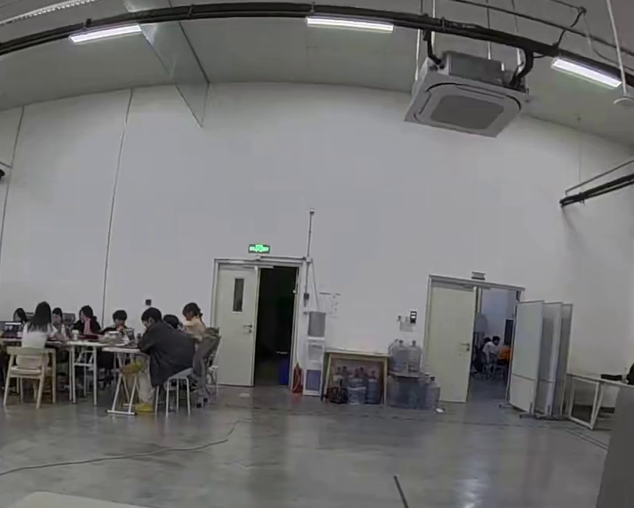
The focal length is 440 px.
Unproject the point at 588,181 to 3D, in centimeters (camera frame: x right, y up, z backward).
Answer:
(491.6, 163.8, -732.3)

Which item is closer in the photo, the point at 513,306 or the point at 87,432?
the point at 87,432

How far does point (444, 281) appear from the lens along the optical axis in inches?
290.46

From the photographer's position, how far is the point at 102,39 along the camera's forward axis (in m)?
6.14

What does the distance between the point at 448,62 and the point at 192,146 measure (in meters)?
5.10

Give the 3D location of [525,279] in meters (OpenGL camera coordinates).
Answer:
(3.679, -0.294, -7.392)

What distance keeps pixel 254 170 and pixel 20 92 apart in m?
4.95

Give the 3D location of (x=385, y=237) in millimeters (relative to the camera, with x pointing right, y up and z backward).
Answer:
(1136, 304, -7479)

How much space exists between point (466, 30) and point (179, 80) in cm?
451.5

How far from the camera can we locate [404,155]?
771.2cm

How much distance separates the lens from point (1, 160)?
7617 mm

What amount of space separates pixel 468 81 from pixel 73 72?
661.8cm

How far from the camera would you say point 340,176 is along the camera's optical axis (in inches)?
300.47

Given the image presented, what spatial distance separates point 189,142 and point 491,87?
543.5 cm

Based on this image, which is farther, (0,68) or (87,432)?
(0,68)

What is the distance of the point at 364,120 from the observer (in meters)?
7.80

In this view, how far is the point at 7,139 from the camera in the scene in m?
7.69

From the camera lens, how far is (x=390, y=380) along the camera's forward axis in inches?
252.87

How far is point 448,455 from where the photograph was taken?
12.445 feet

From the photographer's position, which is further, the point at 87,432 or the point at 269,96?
the point at 269,96

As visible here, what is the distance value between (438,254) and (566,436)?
3.65 m
